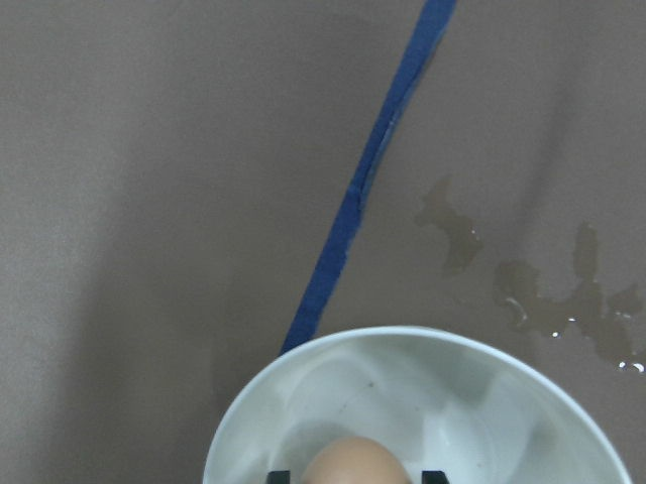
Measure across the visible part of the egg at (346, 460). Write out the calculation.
Actual span ≈ 3.1 cm
Edges: (312, 460), (398, 460)
Span in the image = 398 - 312 = 86 px
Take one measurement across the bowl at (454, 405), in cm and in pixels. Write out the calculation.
Actual span ≈ 11.5 cm
Edges: (230, 405), (578, 405)
Span in the image = 578 - 230 = 348 px
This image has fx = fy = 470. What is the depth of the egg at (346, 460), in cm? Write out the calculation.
Depth = focal length × actual span / span in the image = 470 × 3.1 / 86 = 16.9 cm
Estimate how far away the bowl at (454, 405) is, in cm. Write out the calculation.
Depth = focal length × actual span / span in the image = 470 × 11.5 / 348 = 15.5 cm
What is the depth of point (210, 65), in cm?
18.0
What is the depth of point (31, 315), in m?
0.21
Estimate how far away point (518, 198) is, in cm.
15.8
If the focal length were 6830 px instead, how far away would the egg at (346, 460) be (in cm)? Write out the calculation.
Depth = focal length × actual span / span in the image = 6830 × 3.1 / 86 = 246.2 cm
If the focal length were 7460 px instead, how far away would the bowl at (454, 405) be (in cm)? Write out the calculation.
Depth = focal length × actual span / span in the image = 7460 × 11.5 / 348 = 246.5 cm
